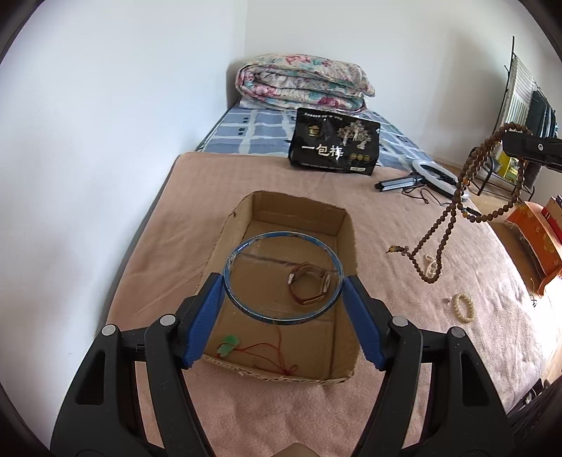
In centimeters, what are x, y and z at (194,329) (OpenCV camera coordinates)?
(-3.4, 4.2, 7.2)

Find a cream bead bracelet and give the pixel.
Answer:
(464, 307)

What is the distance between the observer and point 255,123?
2.750 feet

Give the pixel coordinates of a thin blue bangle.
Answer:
[246,304]

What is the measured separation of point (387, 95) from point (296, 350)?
5.953 feet

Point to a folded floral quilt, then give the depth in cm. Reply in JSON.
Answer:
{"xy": [302, 83], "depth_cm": 94.3}

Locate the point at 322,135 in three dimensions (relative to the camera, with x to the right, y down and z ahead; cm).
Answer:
(10.1, -21.2, 49.7)

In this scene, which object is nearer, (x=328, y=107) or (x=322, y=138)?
(x=322, y=138)

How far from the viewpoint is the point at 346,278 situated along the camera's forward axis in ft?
0.364

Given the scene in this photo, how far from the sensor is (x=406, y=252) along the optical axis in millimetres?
359

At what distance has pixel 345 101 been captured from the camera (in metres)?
1.017

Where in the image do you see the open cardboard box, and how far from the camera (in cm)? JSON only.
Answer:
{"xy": [346, 229], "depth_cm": 32.6}

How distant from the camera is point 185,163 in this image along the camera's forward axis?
1.608ft

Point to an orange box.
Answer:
[534,229]

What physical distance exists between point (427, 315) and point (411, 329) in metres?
0.292

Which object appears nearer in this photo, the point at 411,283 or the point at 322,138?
the point at 411,283

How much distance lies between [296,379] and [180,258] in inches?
9.57

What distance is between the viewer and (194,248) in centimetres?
32.6

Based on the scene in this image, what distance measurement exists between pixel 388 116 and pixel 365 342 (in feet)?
6.168

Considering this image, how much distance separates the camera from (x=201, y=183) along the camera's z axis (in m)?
0.454

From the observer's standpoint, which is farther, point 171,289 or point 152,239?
point 152,239

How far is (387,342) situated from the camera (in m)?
0.064

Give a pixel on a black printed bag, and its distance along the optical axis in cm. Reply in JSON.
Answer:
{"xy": [334, 148], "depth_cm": 51.2}
